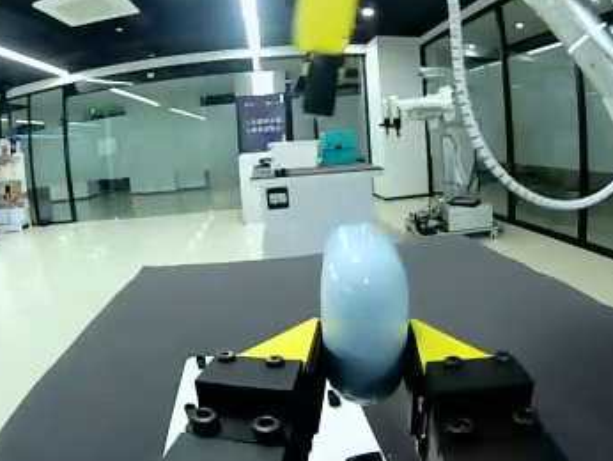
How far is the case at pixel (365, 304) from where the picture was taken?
~9.5 centimetres
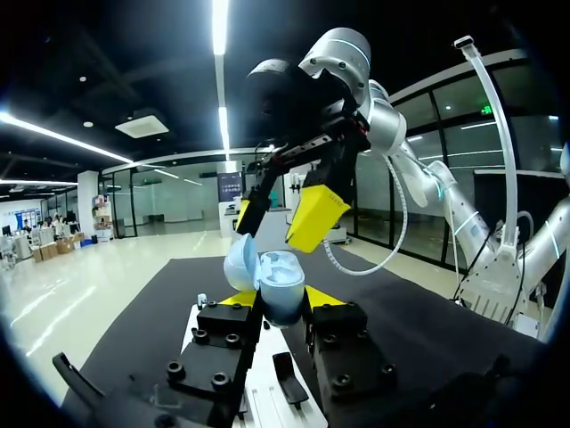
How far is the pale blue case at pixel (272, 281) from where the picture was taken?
~9.9 centimetres
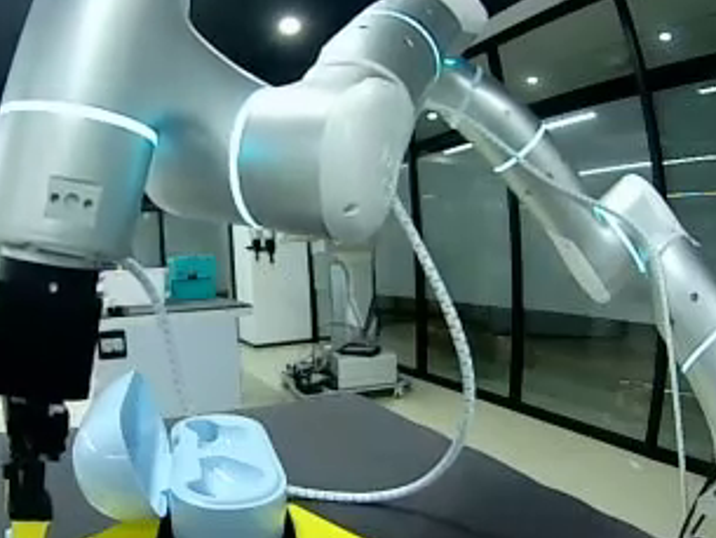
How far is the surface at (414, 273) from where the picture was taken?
~377.3 centimetres
